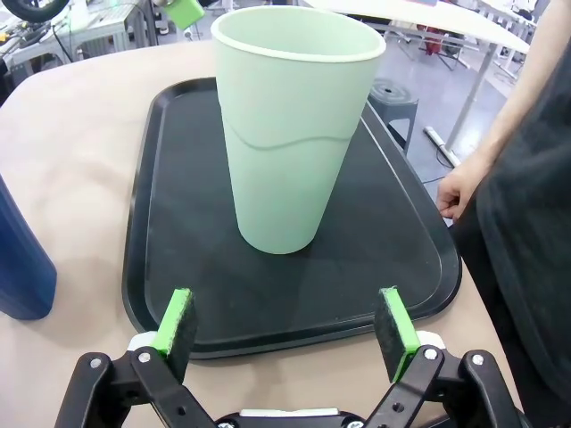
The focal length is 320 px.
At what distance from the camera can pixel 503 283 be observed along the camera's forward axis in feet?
0.83

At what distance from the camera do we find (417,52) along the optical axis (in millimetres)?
2953

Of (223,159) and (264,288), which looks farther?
(223,159)

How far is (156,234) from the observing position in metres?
0.25

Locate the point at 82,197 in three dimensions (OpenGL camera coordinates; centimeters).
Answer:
(-19.9, 2.3, -27.1)

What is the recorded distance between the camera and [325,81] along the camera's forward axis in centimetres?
12.8

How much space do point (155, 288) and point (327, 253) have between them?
0.13 m

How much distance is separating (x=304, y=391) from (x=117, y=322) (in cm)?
13.9

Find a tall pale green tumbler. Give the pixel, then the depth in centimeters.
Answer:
[290,134], 15.2 centimeters

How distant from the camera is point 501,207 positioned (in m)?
0.27

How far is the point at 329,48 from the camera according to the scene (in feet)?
0.58

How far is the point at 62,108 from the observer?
369 millimetres

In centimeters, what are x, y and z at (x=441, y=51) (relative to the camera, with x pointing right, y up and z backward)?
(169.8, 186.8, -291.5)

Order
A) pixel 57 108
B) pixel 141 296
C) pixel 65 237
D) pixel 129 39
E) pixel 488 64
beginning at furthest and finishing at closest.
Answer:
1. pixel 488 64
2. pixel 129 39
3. pixel 57 108
4. pixel 65 237
5. pixel 141 296

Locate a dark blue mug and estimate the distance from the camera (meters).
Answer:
[18,259], 0.158 meters

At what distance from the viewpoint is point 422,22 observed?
85.3 cm

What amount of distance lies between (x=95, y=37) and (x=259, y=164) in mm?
1415

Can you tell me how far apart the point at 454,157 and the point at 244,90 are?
6.278ft

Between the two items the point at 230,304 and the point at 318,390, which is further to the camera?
the point at 230,304
